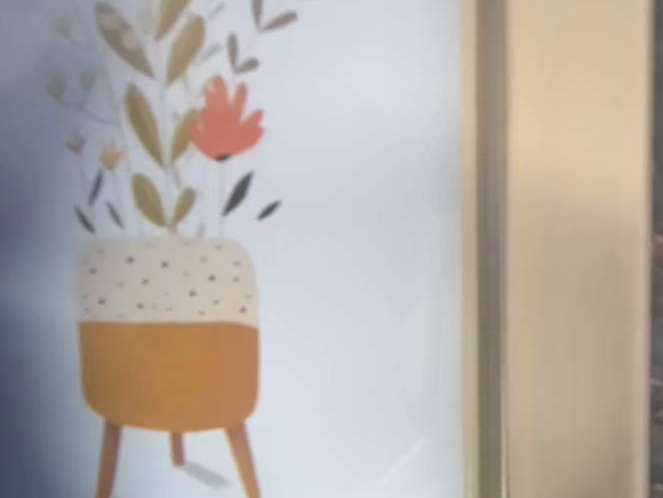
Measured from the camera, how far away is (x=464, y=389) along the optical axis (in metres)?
0.100

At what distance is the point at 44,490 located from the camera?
0.140 meters

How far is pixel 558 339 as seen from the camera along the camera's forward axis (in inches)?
3.01

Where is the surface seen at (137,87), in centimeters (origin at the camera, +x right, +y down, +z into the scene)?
(-2.9, -2.4, 12.5)

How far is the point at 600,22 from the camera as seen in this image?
0.073 m

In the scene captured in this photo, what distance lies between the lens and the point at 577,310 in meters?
0.075

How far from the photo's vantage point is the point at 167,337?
0.413 feet

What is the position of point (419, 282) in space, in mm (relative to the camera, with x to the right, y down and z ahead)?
(14, 5, 104)

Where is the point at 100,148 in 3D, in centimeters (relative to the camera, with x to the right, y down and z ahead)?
(-3.5, -1.5, 12.9)

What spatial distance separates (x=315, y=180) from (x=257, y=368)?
0.100 ft

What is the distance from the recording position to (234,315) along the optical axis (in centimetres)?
11.9

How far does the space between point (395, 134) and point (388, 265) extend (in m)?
0.019

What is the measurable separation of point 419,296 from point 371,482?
2.9 cm

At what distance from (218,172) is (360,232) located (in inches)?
1.00

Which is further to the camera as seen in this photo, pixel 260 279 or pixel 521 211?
pixel 260 279

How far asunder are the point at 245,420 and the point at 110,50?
0.198 ft

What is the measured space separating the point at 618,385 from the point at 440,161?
4.3cm

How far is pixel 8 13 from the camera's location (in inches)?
5.35

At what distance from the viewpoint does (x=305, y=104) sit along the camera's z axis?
11.1 centimetres
